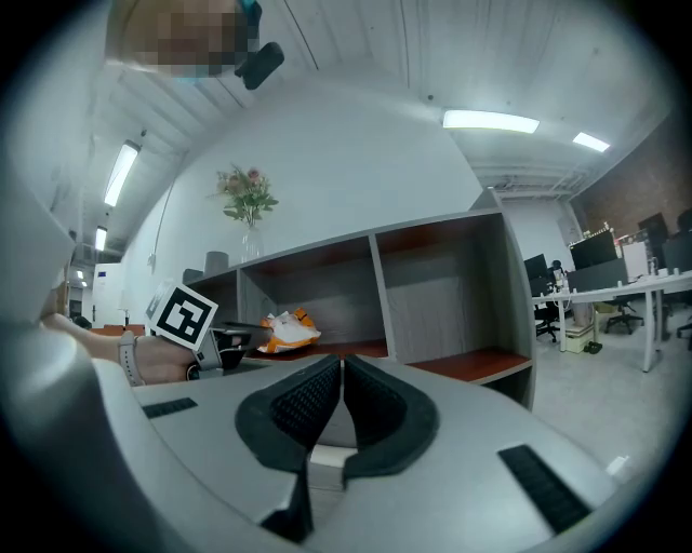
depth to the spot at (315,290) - 0.429 m.
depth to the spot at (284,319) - 0.305 m.
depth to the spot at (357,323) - 0.387 m.
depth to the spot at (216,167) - 0.694 m.
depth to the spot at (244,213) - 0.411 m.
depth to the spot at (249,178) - 0.361 m.
